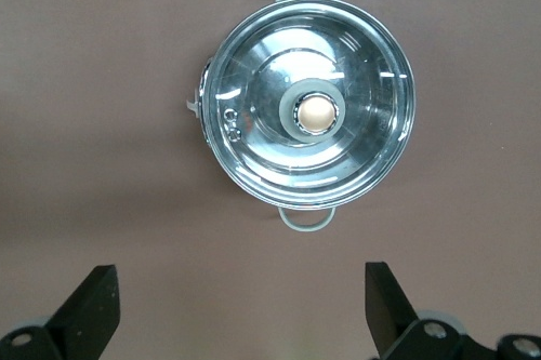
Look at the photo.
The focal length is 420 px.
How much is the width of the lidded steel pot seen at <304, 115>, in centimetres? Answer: 24.3 cm
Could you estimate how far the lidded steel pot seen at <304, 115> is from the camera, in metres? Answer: 0.423 m
